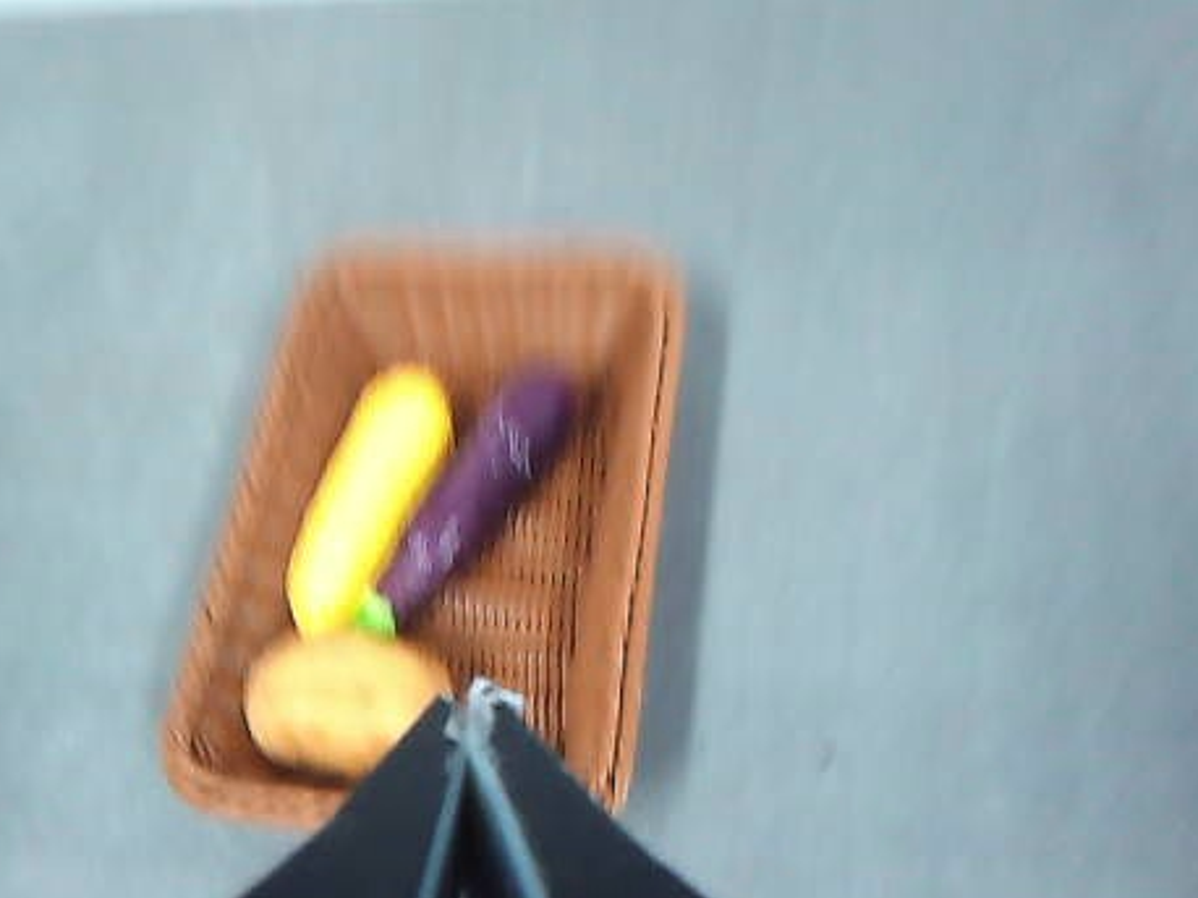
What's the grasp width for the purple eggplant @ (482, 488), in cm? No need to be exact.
Around 3 centimetres, I'd say.

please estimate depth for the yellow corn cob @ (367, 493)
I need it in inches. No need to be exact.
Estimated at 21 inches.

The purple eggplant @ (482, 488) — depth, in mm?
Approximately 534 millimetres.

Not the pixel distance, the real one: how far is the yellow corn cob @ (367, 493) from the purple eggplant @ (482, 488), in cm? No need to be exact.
Approximately 5 centimetres.

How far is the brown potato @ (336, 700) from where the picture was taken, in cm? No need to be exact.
47 centimetres or so.

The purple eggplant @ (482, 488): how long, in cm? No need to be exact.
Maybe 14 centimetres.

